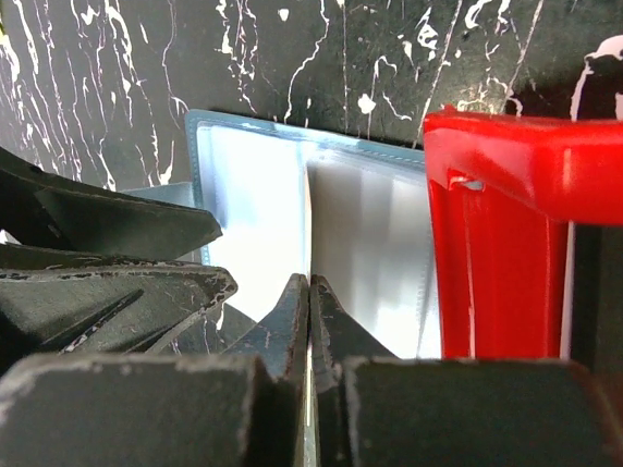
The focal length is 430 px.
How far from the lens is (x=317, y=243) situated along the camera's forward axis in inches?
7.12

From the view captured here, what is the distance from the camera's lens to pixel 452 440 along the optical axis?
0.031m

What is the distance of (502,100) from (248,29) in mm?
106

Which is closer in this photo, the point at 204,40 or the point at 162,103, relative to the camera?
the point at 204,40

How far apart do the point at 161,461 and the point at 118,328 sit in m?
0.140

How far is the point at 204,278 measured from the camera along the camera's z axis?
160 millimetres

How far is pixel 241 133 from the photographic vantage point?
194 millimetres

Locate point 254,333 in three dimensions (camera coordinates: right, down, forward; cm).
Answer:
(-1.3, 2.2, 9.4)

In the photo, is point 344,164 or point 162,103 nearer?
point 344,164

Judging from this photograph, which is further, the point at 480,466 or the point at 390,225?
the point at 390,225

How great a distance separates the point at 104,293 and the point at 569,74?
6.11 inches

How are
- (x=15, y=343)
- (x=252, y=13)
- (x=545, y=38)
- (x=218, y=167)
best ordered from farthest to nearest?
(x=218, y=167) → (x=252, y=13) → (x=15, y=343) → (x=545, y=38)

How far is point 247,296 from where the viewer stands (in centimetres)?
23.1

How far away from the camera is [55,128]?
34.6 cm

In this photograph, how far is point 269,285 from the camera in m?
0.216

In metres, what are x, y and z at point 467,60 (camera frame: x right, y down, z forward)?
(0.045, -0.050, 0.121)

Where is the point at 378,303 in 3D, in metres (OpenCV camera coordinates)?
(0.027, 0.028, 0.169)

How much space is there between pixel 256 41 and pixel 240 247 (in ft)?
0.327

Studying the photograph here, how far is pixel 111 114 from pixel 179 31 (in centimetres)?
9.9

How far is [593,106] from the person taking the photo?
0.105 metres

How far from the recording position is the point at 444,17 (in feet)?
0.398

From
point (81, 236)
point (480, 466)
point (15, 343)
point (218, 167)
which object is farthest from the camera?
point (218, 167)

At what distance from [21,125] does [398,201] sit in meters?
0.403
